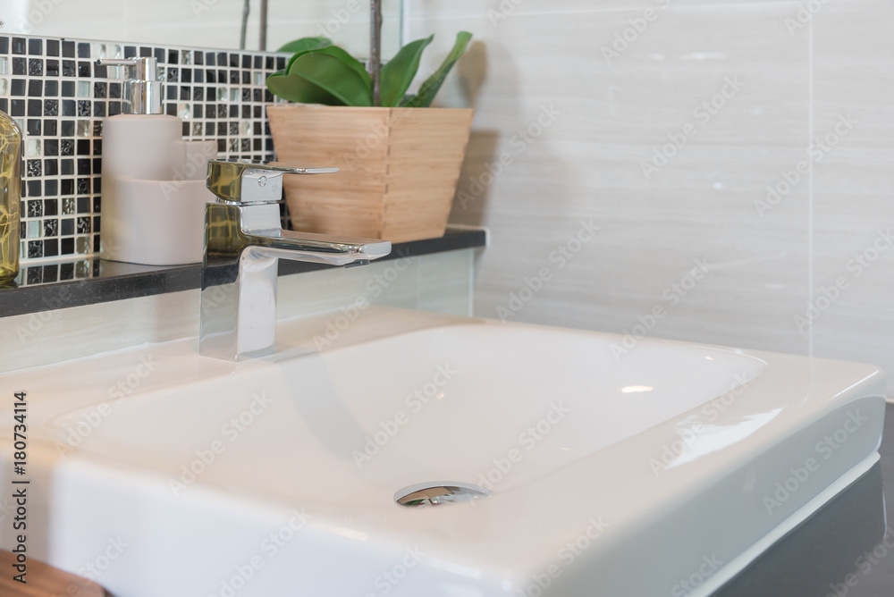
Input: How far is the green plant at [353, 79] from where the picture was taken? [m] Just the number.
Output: 1.251
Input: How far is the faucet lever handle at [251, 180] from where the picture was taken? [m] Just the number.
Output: 1.037
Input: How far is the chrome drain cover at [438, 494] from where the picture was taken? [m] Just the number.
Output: 1.006
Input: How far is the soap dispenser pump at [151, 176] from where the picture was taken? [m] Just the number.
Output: 1.099
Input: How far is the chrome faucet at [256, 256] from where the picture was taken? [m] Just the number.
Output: 1.043
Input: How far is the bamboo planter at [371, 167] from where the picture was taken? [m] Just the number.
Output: 1.231
